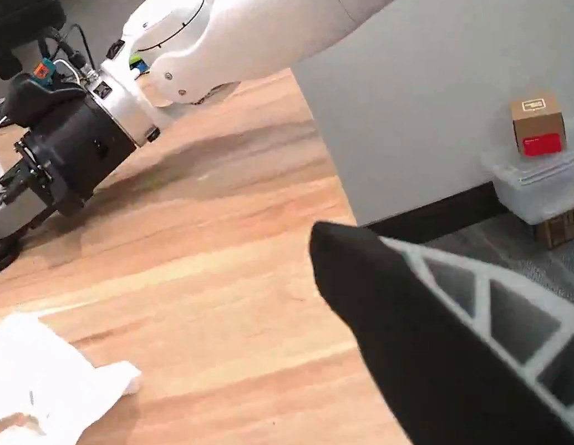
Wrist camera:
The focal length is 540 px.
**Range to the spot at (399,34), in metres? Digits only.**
1.293

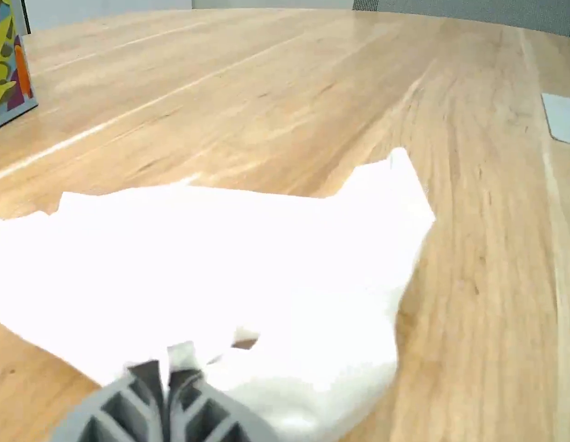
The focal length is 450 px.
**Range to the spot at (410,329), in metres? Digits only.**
0.143

